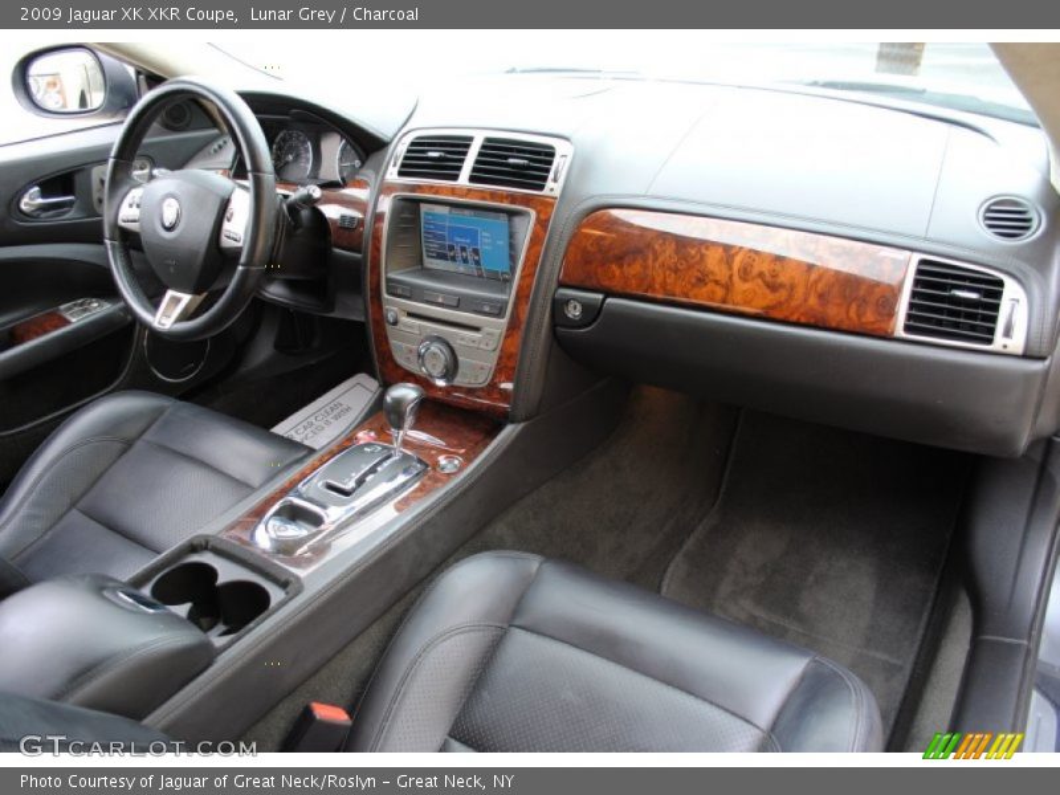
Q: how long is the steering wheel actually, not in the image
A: 1.2 feet
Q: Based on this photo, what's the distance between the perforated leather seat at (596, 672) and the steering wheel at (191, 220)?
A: 2.8 feet
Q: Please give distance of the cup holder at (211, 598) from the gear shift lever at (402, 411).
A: 1.1 feet
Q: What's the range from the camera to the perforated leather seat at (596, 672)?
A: 4.7 feet
